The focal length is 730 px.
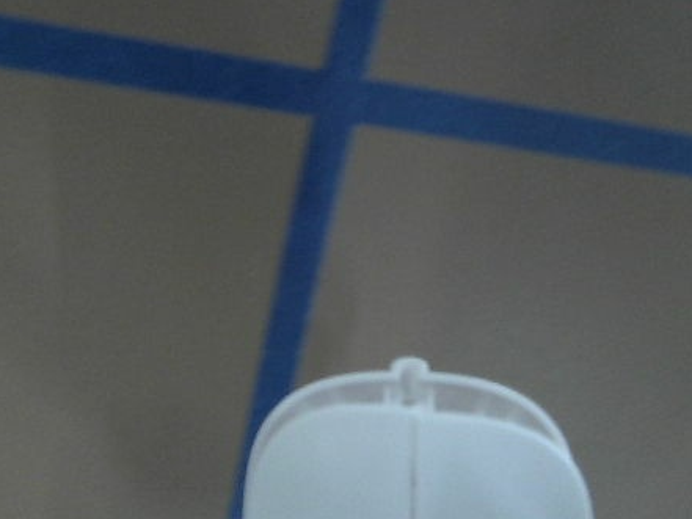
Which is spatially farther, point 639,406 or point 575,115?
point 639,406

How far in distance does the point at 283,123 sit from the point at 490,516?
94 millimetres

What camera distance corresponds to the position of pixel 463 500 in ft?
0.439

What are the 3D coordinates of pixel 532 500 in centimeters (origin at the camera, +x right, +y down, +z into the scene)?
(4.3, 5.6, 16.8)

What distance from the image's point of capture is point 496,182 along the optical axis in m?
0.179

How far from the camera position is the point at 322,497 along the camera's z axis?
0.438ft

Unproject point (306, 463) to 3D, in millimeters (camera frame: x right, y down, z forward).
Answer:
(-7, 38, 135)

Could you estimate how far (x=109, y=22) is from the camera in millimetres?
155

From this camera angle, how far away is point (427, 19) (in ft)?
0.541

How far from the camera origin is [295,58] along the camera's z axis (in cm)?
16.3

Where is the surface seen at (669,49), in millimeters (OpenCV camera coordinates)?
(78, -51, 176)

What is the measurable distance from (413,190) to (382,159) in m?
0.011

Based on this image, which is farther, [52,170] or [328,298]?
[328,298]

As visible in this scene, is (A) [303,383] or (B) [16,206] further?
(A) [303,383]

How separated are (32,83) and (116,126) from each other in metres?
0.019

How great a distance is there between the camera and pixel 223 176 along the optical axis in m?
0.167

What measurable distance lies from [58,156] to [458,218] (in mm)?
94

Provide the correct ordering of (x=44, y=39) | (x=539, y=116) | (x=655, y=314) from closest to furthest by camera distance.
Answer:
(x=44, y=39) → (x=539, y=116) → (x=655, y=314)

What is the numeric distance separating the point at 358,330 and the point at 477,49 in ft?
0.242

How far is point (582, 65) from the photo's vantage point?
17.4 cm

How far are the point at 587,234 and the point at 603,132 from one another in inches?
1.02

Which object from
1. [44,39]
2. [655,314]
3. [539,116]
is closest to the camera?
[44,39]

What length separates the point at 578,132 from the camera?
0.588 ft
